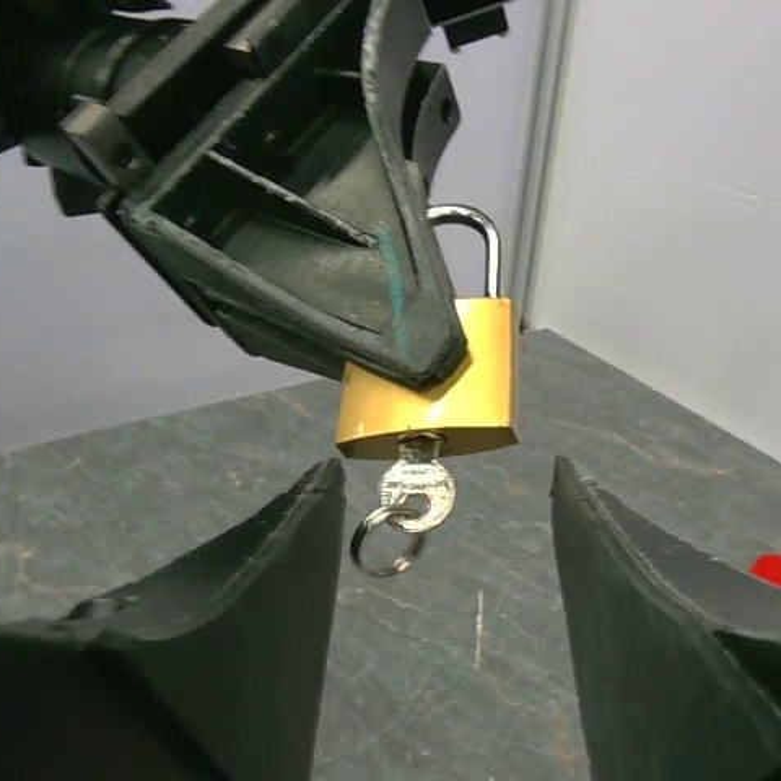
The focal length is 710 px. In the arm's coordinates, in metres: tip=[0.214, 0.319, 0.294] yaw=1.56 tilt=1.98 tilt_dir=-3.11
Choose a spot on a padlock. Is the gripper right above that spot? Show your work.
Padlock: at (459, 410)
Spot straight below the gripper: (448, 473)
Error right in the image ≈ 0.000 m
Error up in the image ≈ -0.008 m, after correcting for the viewing angle (in raw pixels, the point is above the landing spot)
Image right, in the arm's axes = (cos(yaw), sin(yaw)) = (cos(1.56), sin(1.56)) = (0.011, 1.000)
Image up, in the arm's axes = (-sin(yaw), cos(yaw)) = (-1.000, 0.011)
Move = error right * image right + error up * image up = 0.000 * (0.011, 1.000) + (-0.008) * (-1.000, 0.011) = (0.008, 0.000) m
Target = tip + move = (0.214, 0.319) + (0.008, 0.000) = (0.222, 0.319) m
Length of the move = sqrt(0.008^2 + 0.000^2) = 0.008 m
Lined up (within 0.02 m)? 0.008 < 0.02, so yes
